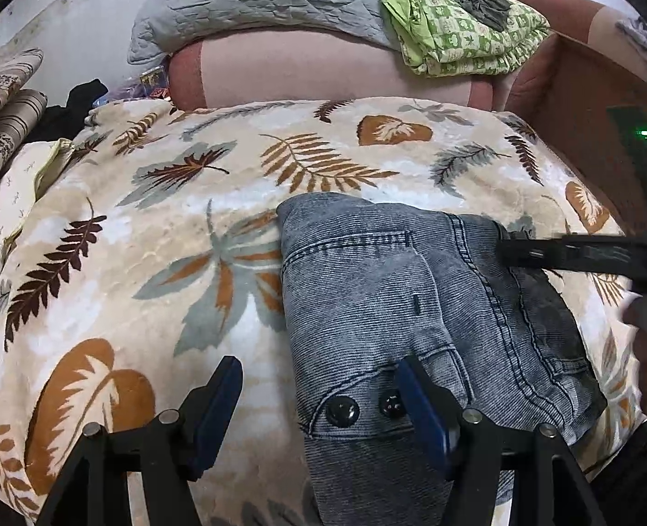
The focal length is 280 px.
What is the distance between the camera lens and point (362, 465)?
9.8 cm

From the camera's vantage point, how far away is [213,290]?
198 mm

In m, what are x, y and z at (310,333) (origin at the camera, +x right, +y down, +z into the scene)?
(-0.007, 0.035, 0.135)

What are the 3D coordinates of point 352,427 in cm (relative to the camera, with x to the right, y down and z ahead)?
(1.3, 7.2, 10.9)

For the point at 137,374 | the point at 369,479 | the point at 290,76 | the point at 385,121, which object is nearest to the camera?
the point at 369,479

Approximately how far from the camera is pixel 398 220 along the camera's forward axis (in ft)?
0.594

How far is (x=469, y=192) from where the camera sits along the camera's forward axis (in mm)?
299

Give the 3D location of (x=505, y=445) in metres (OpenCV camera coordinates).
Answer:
(0.054, 0.052, 0.057)

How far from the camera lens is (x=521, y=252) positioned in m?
0.152

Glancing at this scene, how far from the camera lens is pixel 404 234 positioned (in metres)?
0.175

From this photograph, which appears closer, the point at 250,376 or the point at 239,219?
the point at 250,376

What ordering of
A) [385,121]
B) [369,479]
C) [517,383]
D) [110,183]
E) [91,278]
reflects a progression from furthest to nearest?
[385,121] → [110,183] → [91,278] → [517,383] → [369,479]

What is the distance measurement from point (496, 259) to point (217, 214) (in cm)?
23.8

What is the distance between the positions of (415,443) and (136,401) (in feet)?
0.546

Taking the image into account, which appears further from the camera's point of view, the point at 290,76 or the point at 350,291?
the point at 290,76

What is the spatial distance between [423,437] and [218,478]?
0.119 m

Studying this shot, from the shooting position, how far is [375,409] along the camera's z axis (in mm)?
112

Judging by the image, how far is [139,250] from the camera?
0.727 ft

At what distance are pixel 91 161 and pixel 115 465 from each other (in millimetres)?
438

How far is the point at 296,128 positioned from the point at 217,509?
44.5 cm

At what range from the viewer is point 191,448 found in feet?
0.193

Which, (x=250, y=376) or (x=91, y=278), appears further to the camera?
(x=91, y=278)
